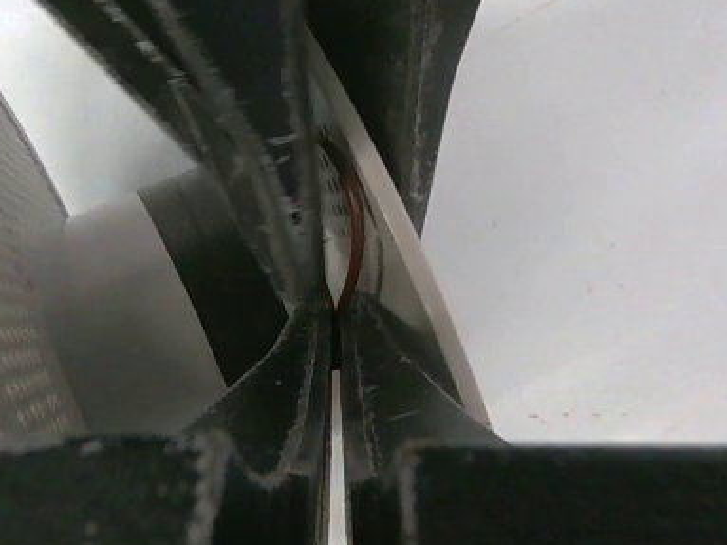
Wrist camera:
What depth does the camera see the spot at pixel (659, 143) at? Roughly is fine. Answer in a sentence.
Measured from the camera, the spot at pixel (659, 143) is 37 cm away.
For this image, is the camera closer to the spot at pixel (374, 375) or not, when compared with the spot at pixel (551, 112)? Write 1 for yes and 0 for no.
1
what depth is the spot at pixel (447, 173) at
Roughly is fine. Answer in a sentence.
The picture puts the spot at pixel (447, 173) at a depth of 34 cm.
Which is farther away in this picture, the spot at pixel (471, 426) or the spot at pixel (340, 42)? Answer in a sentence.
Looking at the spot at pixel (471, 426) and the spot at pixel (340, 42), the one further back is the spot at pixel (340, 42).
Give an estimate of the distance between the spot at pixel (374, 375) and the spot at pixel (524, 413). Roughly is fine. Answer in a sentence.
The vector from the spot at pixel (374, 375) to the spot at pixel (524, 413) has a length of 24 cm.
